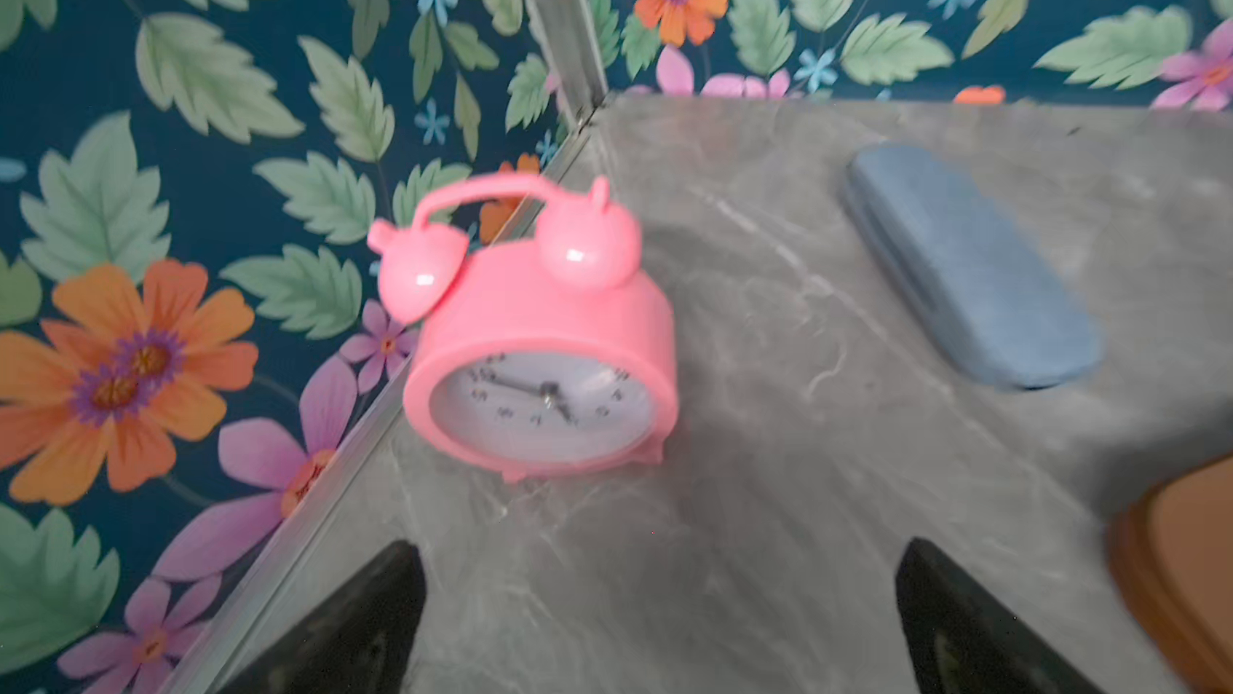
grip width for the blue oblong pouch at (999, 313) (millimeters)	63
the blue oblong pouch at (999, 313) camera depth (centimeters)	21.4
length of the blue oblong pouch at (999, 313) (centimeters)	15.0
